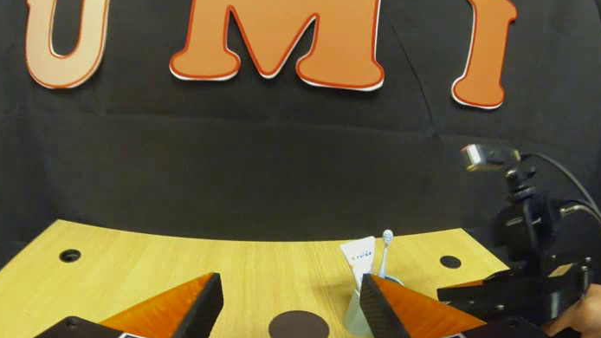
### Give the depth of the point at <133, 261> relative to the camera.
0.500 meters

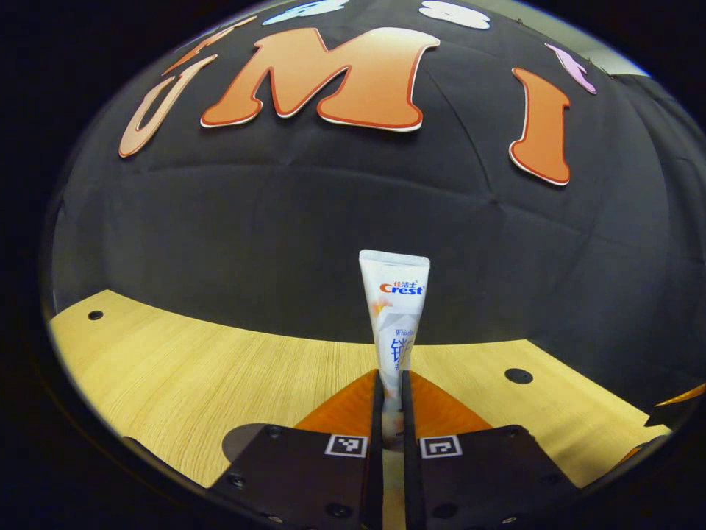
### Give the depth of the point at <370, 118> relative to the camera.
0.279 meters

